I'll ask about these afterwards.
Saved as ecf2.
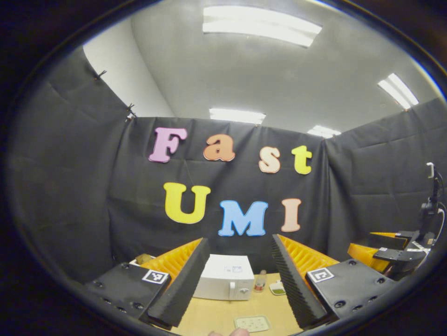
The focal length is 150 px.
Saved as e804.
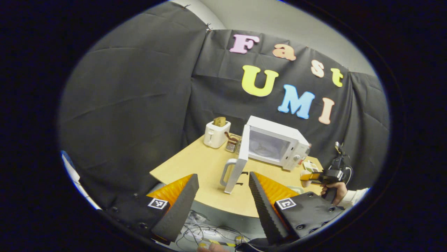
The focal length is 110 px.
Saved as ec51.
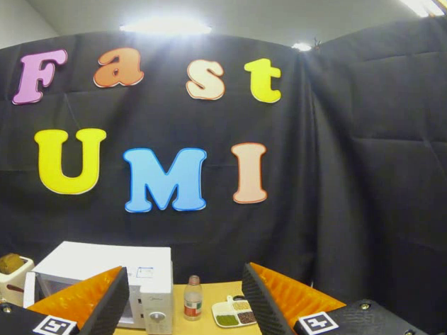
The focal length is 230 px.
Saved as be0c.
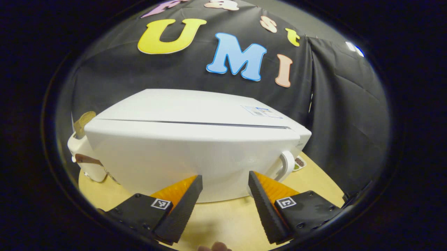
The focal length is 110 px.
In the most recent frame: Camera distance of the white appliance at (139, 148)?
Close to 0.10 m.

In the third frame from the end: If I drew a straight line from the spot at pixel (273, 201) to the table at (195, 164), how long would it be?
Just about 0.59 m.

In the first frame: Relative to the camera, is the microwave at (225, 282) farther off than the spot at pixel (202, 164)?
No.

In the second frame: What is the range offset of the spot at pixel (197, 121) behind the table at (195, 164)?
The spot at pixel (197, 121) sits 0.63 m further back.

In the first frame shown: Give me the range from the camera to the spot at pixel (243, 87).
Close to 2.45 m.

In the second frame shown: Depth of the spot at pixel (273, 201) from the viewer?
0.07 m or so.

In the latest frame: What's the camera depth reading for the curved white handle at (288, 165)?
I'd say 0.17 m.

